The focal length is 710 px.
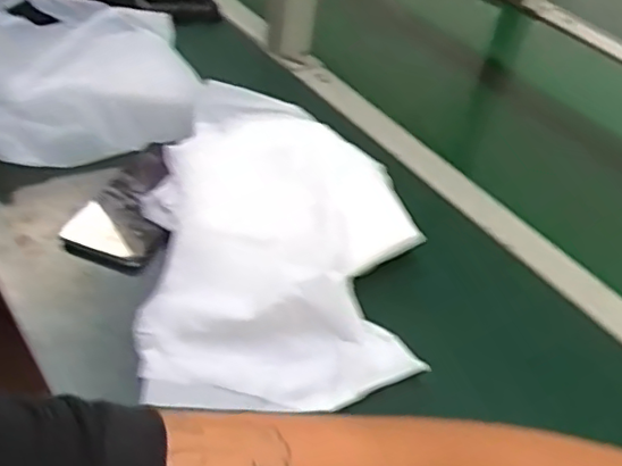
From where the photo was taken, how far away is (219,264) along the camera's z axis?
56.7 centimetres

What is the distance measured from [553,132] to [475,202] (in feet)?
1.504

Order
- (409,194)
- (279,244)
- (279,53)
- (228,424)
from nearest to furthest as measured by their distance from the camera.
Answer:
(228,424) → (279,244) → (409,194) → (279,53)

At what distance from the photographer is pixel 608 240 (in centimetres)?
114.2

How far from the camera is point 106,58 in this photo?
80.5 cm

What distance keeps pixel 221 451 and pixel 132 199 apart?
41.3 centimetres

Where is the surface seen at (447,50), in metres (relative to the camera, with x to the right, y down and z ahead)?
(0.282, -0.376, 1.472)

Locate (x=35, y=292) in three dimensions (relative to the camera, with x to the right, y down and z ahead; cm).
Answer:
(-21.6, 4.7, 55.4)

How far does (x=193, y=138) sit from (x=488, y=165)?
74.4cm

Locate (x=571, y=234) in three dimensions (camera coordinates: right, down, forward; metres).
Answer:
(0.428, 0.003, 1.180)

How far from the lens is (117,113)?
687mm

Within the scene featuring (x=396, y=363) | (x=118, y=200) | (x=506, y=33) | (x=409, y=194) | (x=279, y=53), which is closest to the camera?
(x=396, y=363)

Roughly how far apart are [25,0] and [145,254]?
389mm

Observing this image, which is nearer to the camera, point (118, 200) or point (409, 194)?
point (118, 200)

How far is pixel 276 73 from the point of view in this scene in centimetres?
86.6

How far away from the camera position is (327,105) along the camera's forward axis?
837mm

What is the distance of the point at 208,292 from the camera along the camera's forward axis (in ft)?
1.800

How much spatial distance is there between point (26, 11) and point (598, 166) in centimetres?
85.3

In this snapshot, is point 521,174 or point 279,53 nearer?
point 279,53

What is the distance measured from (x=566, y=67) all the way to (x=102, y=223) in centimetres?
79.0

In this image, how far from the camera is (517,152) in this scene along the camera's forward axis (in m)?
1.219

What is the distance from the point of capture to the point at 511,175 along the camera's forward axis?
48.84 inches
